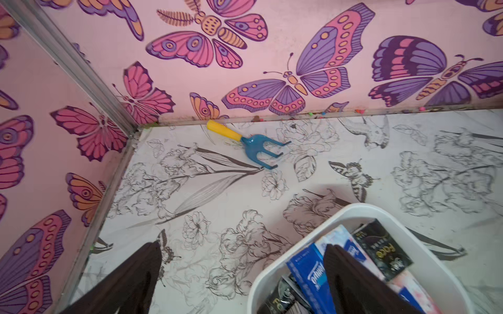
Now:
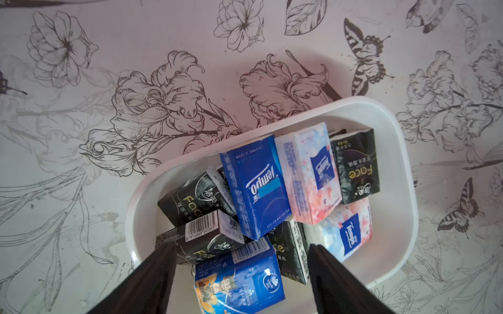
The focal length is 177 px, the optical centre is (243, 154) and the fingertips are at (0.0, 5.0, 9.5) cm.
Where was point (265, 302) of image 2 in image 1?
out of view
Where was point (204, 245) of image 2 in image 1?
out of view
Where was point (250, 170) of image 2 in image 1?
[306, 267]
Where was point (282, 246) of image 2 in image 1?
out of view
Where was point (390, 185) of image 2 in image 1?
[417, 256]
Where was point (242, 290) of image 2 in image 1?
out of view
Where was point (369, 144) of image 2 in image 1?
[379, 229]
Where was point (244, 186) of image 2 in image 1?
[307, 279]
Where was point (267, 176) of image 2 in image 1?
[319, 269]
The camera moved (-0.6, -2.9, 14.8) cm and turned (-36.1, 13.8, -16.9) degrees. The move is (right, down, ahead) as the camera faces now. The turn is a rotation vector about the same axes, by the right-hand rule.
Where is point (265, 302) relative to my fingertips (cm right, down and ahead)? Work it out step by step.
In image 1: out of view, so can't triangulate
Depth by eye ≈ 15.6 cm
Right of the camera ≈ 2.0 cm
Down from the camera ≈ 12.3 cm
From the fingertips = (right, down, depth) - fingertips = (2.0, 12.3, 15.6) - (0.0, 5.0, 9.5) = (2.0, 7.3, 6.1) cm
Would the fingertips close on that exact spot? no
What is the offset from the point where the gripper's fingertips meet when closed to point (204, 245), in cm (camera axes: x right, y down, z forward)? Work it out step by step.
In image 1: out of view, so can't triangulate
Depth by eye ≈ 13.6 cm
Right of the camera ≈ -3.0 cm
Down from the camera ≈ 6.6 cm
From the fingertips = (right, down, depth) - fingertips = (-3.0, 6.6, 13.6) - (0.0, 5.0, 9.5) = (-3.0, 1.6, 4.1) cm
Would the fingertips close on that exact spot? no
